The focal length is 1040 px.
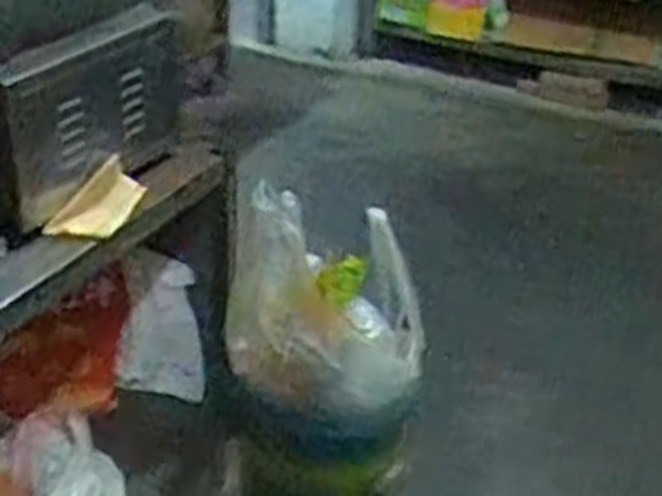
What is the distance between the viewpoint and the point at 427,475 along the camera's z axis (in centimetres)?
179.9

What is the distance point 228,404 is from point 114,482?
0.880 feet

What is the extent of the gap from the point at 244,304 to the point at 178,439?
0.409m

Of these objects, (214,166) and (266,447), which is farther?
(266,447)

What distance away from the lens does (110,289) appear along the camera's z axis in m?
1.688

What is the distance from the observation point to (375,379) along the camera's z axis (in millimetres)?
1558

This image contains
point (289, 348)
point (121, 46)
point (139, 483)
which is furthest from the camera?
point (139, 483)

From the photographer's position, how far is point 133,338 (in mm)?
1768

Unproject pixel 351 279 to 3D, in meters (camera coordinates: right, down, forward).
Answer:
(0.032, 0.049, 1.652)

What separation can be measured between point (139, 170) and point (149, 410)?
54.2 centimetres

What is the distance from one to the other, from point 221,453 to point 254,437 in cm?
6.6

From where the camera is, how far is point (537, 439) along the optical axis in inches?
67.44

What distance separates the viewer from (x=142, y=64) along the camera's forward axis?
131.9cm

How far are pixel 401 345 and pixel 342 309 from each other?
118mm

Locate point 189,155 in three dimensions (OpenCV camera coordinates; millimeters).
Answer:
(-208, -137, 1544)

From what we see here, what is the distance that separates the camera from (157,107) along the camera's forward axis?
4.641 ft

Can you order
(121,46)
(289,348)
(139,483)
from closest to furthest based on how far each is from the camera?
(121,46), (289,348), (139,483)

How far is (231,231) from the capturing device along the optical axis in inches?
66.04

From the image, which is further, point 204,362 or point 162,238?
point 204,362

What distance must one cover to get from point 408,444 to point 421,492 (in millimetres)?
110

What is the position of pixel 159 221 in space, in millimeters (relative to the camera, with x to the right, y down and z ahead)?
(-262, -40, 1593)

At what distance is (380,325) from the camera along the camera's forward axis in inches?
66.54
